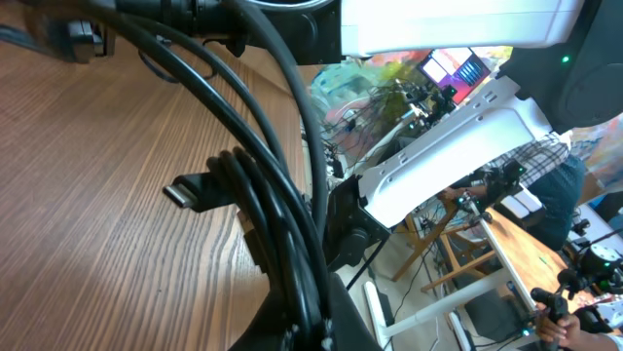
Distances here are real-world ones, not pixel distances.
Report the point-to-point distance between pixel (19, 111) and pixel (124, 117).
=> Going straight from pixel (19, 111) to pixel (124, 117) covers 11 cm.
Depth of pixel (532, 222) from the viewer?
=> Looking through the camera, pixel (532, 222) is about 160 cm away.
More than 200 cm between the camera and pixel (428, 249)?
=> yes
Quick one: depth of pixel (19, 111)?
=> Pixel (19, 111) appears at a camera distance of 34 cm.
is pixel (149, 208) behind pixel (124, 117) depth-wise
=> no
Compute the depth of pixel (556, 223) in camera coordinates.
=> The camera is separated from pixel (556, 223) by 181 cm.
